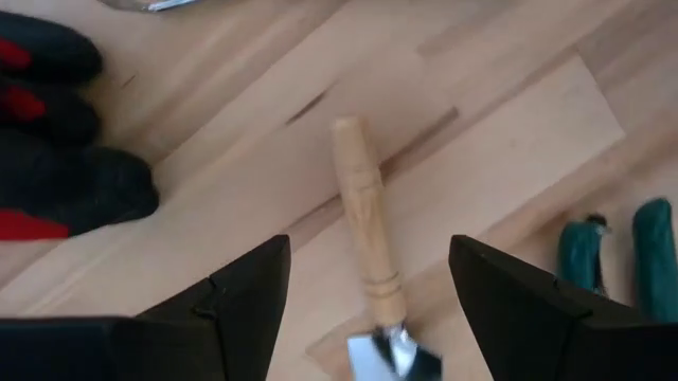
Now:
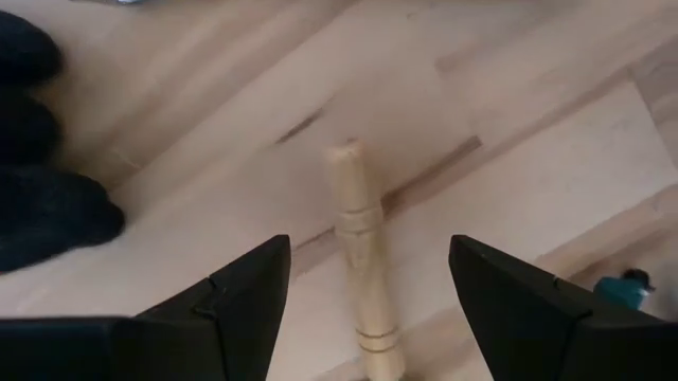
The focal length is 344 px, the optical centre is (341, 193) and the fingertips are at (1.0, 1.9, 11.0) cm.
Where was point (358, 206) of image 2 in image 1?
[360, 168]
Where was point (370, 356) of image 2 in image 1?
[376, 301]
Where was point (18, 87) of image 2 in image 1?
[64, 85]
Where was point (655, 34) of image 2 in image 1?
[592, 17]
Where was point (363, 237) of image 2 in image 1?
[366, 193]
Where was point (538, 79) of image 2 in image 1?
[501, 57]
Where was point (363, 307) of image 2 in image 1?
[368, 255]
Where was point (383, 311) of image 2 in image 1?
[386, 259]
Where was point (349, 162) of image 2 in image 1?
[350, 128]
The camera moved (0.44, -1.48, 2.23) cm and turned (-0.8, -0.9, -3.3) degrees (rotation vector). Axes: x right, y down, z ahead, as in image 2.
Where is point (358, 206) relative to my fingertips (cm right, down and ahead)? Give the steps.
In image 1: (360, 168)
Lens distortion: small
With the camera's turn undone = (360, 168) rotated by (0.8, 0.9, 3.3) degrees = (367, 164)
Parallax in y = 164 − 206 = -42 px
Pixels from centre = 164 − 193 = -29 px
Depth = (focal length × move down − pixels from centre × move ahead) / parallax = (344 × (-1.48) − (-29) × 2.23) / (-42) = (-509.12 − (-64.67)) / (-42) = -444.45 / (-42) = 10.6 cm
Right of the camera = (x − centre x) × depth / focal length = (358 − 341) × 10.6 / 344 = 0.5 cm
Down from the camera = (y − centre y) × depth / focal length = (206 − 193) × 10.6 / 344 = 0.4 cm
From the fingertips = (right, down, depth) − fingertips = (0.5, 0.4, 10.6) − (1.0, 1.9, 11.0) = (-0.5, -1.5, -0.4) cm
Between the fingers? maybe
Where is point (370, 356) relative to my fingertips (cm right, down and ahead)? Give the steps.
In image 1: (376, 301)
Lens distortion: small
With the camera's turn undone = (376, 301) rotated by (0.8, 0.9, 3.3) degrees = (375, 298)
Parallax in y = 298 − 356 = -58 px
Pixels from centre = 298 − 193 = 105 px
Depth = (focal length × move down − pixels from centre × move ahead) / parallax = (344 × (-1.48) − 105 × 2.23) / (-58) = (-509.12 − 234.15) / (-58) = -743.27 / (-58) = 12.8 cm
Right of the camera = (x − centre x) × depth / focal length = (370 − 341) × 12.8 / 344 = 1.1 cm
Down from the camera = (y − centre y) × depth / focal length = (356 − 193) × 12.8 / 344 = 6.1 cm
From the fingertips = (right, down, depth) − fingertips = (1.1, 6.1, 12.8) − (1.0, 1.9, 11.0) = (0.1, 4.2, 1.8) cm
Between the fingers? no
